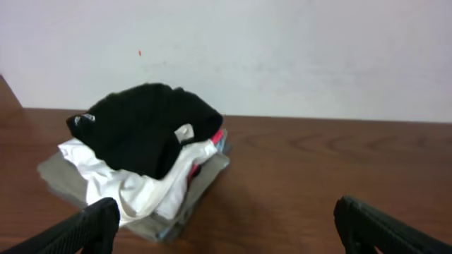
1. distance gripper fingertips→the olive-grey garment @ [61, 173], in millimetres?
about 417 mm
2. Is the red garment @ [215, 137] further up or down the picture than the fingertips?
up
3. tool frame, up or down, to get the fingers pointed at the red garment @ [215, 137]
down
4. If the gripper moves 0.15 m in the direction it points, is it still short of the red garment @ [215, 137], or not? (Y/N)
Y
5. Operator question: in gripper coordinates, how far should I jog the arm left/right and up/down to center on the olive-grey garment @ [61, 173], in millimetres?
288 mm left and 173 mm down
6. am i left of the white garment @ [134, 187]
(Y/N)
N
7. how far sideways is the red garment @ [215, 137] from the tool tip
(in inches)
1 in left
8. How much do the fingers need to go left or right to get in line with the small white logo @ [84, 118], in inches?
9 in left
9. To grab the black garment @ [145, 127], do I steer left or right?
left
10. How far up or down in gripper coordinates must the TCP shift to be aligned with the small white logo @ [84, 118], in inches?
3 in down
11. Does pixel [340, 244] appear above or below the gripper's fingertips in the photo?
below
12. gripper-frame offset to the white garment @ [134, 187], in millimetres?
136 mm left, 155 mm down and 191 mm forward
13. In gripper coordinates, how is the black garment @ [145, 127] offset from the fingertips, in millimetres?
135 mm left, 94 mm down and 267 mm forward
